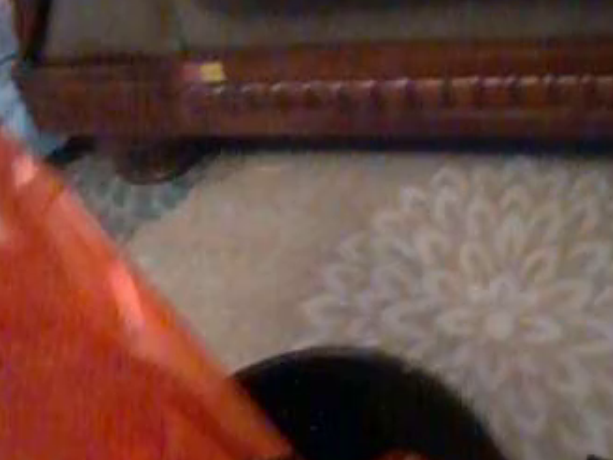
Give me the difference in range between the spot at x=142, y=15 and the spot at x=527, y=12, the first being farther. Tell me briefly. About 17.0 centimetres.
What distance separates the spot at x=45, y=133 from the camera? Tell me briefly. Somewhere near 98.1 centimetres.
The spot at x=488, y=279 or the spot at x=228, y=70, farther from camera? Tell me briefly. Looks like the spot at x=228, y=70.
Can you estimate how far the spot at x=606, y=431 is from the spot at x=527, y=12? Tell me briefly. ~32.7 centimetres
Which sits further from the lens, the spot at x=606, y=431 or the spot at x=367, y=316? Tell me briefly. The spot at x=367, y=316, it's more distant.
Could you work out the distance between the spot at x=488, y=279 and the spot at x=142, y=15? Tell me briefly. Around 47.7 centimetres, point to point.
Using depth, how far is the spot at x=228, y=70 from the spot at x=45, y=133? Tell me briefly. I'd say 35.6 centimetres.
